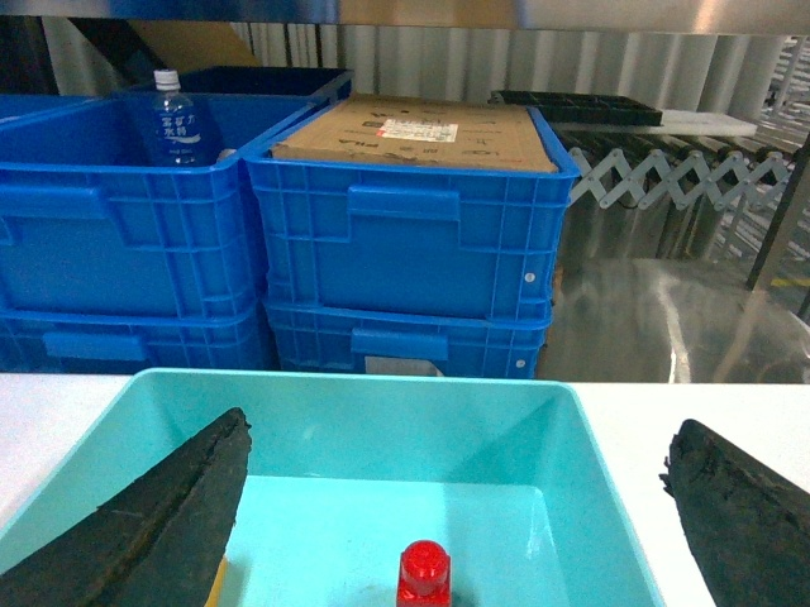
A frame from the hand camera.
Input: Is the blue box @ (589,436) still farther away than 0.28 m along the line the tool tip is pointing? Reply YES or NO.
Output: NO
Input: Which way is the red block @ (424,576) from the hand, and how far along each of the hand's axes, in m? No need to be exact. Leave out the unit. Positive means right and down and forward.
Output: [0.00, 0.19, 0.09]
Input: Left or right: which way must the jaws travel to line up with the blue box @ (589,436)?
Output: right
